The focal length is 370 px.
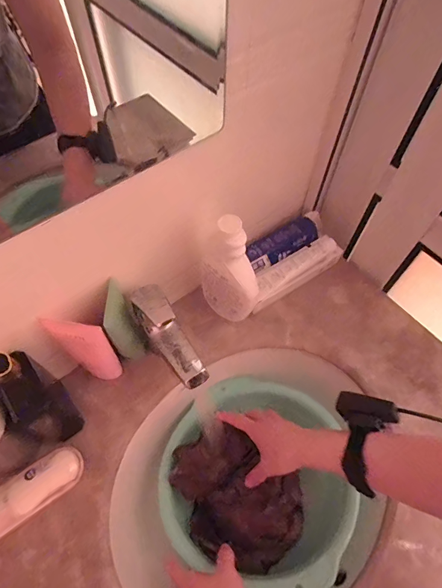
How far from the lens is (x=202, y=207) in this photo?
21.72 inches

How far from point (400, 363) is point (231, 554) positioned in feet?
1.219

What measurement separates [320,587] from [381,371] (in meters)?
0.302

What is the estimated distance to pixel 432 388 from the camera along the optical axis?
1.859 feet

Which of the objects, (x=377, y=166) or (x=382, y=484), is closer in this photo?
(x=382, y=484)

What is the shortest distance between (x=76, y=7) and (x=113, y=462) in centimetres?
110.1

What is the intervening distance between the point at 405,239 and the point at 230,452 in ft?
1.409

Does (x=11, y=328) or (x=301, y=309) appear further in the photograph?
(x=301, y=309)

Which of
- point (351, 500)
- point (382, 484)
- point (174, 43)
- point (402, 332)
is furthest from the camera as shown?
point (174, 43)

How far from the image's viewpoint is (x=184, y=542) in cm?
50.8

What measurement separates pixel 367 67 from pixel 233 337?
429 mm

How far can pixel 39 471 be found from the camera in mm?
478

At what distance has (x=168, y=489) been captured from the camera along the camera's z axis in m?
0.556

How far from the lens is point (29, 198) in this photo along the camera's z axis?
2.511 feet

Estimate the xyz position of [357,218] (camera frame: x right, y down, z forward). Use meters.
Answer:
(0.248, -0.137, 0.667)

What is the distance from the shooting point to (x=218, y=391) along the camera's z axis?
0.641 metres

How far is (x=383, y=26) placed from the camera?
1.511ft

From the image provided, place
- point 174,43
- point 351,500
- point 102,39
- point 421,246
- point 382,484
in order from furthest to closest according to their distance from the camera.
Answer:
point 102,39 > point 174,43 > point 421,246 > point 351,500 > point 382,484

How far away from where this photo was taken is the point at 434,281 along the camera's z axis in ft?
1.889

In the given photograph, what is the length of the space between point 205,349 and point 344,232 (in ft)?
1.151

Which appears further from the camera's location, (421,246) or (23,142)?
(23,142)

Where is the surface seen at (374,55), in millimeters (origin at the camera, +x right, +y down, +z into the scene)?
(203, -316, 485)

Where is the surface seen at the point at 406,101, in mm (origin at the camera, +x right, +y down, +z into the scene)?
(256, -265, 506)
